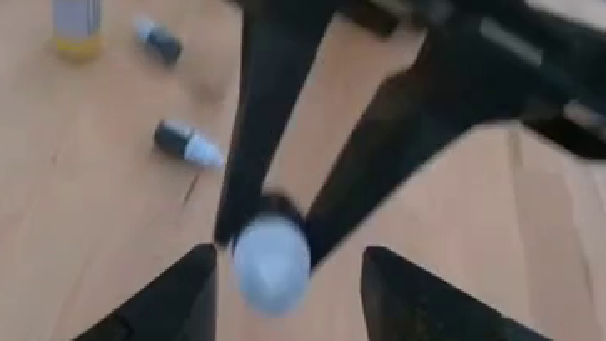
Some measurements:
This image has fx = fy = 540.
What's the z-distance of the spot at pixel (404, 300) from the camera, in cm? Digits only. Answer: 8.8
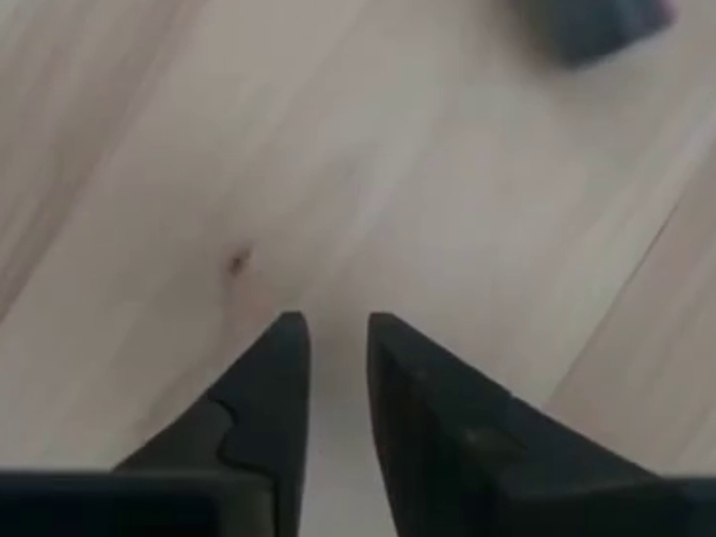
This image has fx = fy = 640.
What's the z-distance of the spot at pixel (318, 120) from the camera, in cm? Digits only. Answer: 11.4
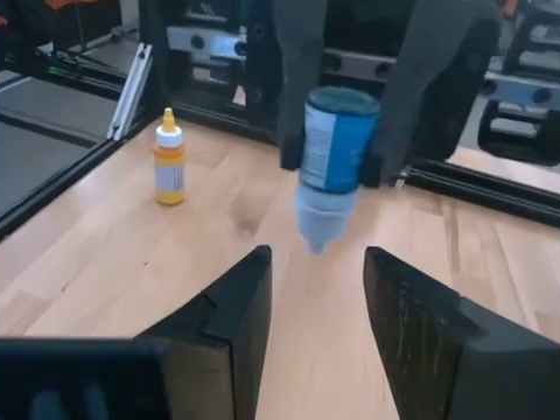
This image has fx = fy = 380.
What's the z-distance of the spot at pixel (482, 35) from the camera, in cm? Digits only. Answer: 13.8
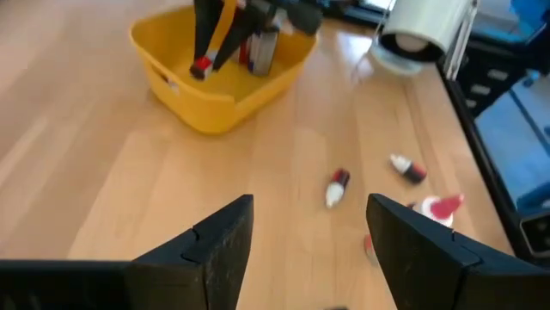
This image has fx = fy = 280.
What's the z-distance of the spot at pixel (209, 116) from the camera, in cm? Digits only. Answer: 29.7
